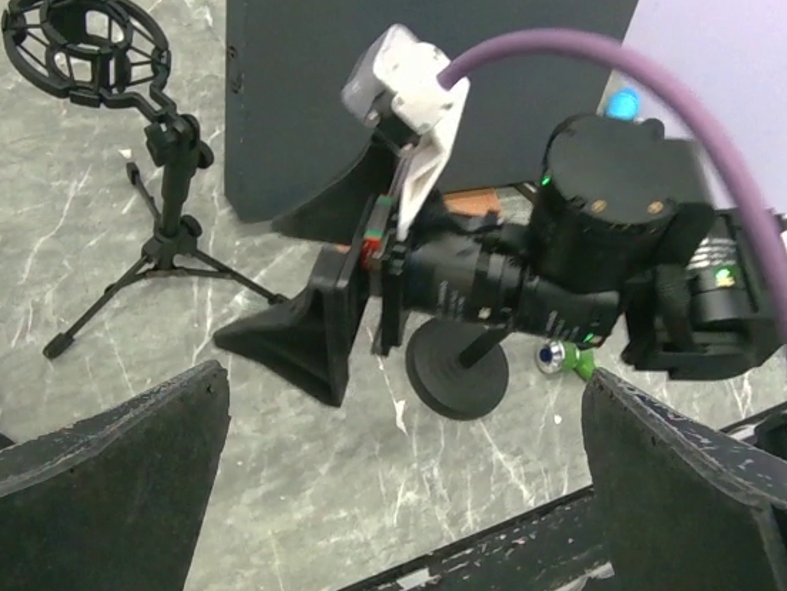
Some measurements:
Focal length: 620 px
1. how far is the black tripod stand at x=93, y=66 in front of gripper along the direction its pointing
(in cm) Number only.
27.0
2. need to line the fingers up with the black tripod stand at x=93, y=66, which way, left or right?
left
